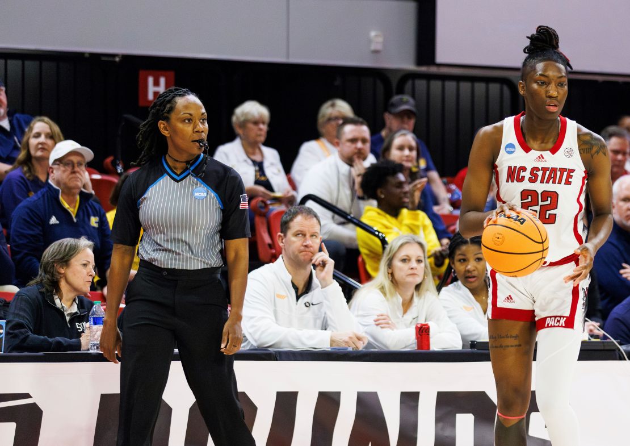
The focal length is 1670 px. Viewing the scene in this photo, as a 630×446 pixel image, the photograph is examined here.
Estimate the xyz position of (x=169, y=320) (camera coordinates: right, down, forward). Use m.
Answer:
(-0.61, 0.41, 7.07)

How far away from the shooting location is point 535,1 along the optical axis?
1852 cm

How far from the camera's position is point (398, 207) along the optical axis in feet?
45.6

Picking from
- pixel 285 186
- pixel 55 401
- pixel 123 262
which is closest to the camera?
pixel 123 262

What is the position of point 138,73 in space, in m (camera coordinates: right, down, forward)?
(-1.86, -1.58, 17.69)

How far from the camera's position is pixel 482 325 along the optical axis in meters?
11.3

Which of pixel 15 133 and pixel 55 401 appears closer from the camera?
pixel 55 401

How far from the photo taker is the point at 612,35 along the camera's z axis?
19062mm

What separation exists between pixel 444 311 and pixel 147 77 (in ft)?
24.2

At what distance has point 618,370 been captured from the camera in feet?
31.1

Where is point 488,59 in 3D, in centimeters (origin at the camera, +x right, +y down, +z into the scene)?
(190, -180, 1839)

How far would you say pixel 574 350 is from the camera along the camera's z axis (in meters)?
7.08

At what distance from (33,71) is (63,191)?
5337 mm

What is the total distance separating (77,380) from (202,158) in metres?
1.78

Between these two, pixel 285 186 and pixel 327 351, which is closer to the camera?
pixel 327 351

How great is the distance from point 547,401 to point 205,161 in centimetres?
182

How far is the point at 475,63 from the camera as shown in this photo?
60.2 feet

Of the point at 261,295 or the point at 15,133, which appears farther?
the point at 15,133

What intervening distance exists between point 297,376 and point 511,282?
2107 mm

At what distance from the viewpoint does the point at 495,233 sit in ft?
22.2

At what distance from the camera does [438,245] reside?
46.1 feet

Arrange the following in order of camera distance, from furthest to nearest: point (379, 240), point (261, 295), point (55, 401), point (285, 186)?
point (285, 186) > point (379, 240) > point (261, 295) > point (55, 401)

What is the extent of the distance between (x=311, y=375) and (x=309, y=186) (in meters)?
5.51
